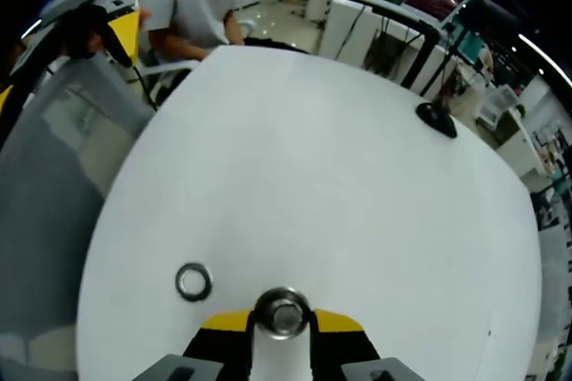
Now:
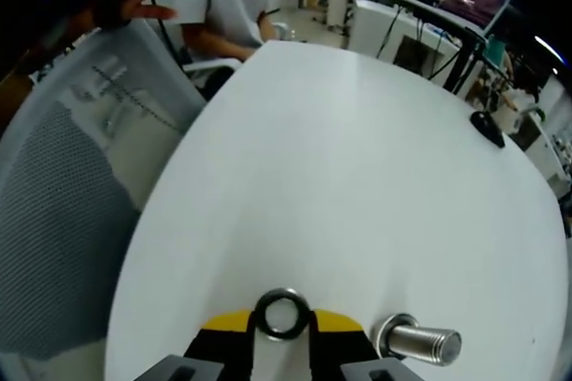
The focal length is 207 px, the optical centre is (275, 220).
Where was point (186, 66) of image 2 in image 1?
[153, 68]
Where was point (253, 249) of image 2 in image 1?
[171, 232]
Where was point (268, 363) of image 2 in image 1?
[180, 319]
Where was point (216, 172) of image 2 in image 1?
[152, 175]
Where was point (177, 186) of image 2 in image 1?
[125, 187]
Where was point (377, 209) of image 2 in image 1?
[272, 199]
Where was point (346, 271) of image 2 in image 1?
[238, 249]
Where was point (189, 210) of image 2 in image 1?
[132, 205]
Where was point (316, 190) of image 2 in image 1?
[221, 185]
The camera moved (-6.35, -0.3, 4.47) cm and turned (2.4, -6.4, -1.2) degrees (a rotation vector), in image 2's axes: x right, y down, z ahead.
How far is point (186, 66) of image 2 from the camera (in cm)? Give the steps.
In image 1: (153, 68)
Lens distortion: too large to triangulate
Depth by eye: about 50.0 cm
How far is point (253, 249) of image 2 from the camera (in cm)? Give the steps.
In image 1: (171, 232)
Lens distortion: too large to triangulate
Depth by eye: about 14.4 cm
